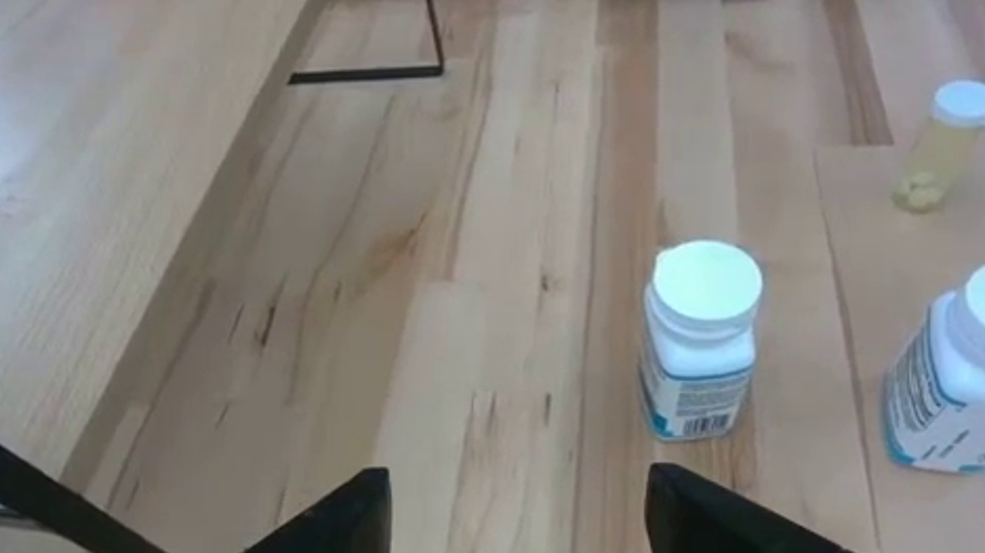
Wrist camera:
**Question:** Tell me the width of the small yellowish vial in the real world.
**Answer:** 0.03 m

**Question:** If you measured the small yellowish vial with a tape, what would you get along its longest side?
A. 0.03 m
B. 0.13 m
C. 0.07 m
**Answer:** C

